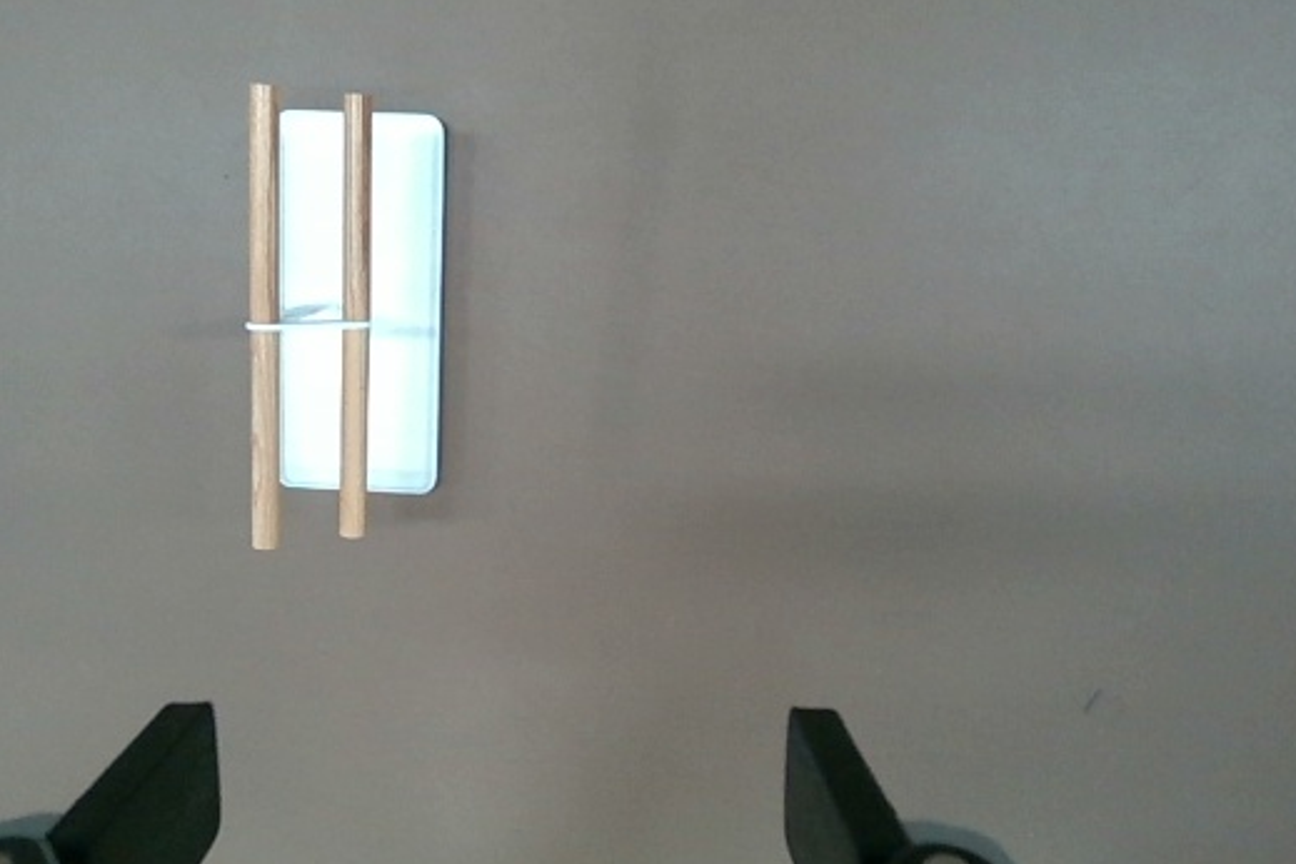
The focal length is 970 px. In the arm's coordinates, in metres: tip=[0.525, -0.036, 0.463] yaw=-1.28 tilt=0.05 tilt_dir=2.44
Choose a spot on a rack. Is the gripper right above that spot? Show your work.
Rack: pixel (345, 308)
Going straight down, the gripper lands at: (575, 413)
Gap right in the image ~ -0.120 m
Gap up in the image ~ 0.073 m
Image right, in the arm's axes = (cos(yaw), sin(yaw)) = (cos(-1.28), sin(-1.28)) = (0.287, -0.958)
Image up, in the arm's axes = (-sin(yaw), cos(yaw)) = (0.958, 0.287)
Move = gap right * image right + gap up * image up = -0.120 * (0.287, -0.958) + 0.073 * (0.958, 0.287) = (0.035, 0.136) m
Target = tip + move = (0.525, -0.036) + (0.035, 0.136) = (0.560, 0.100) m
Length of the move = sqrt(0.035**2 + 0.136**2) = 0.140 m
Lined up (within 0.02 m)? 0.140 >= 0.02, so no
